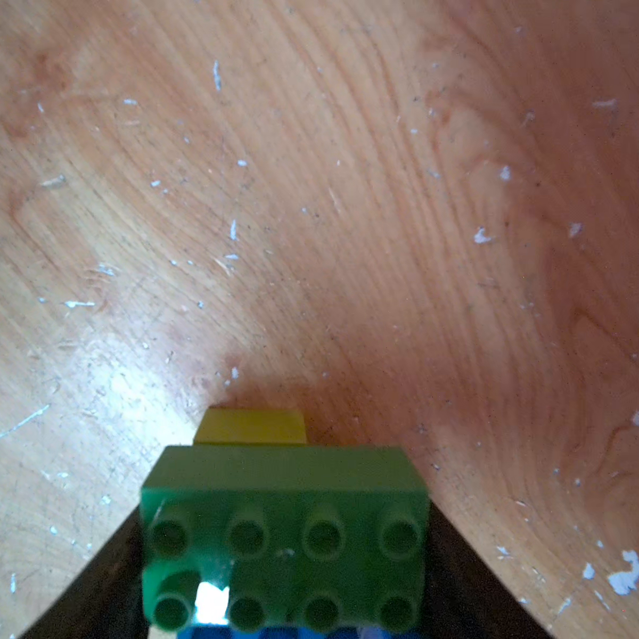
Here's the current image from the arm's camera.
Work out how far the gripper fingertips are from the green brick. 27 millimeters
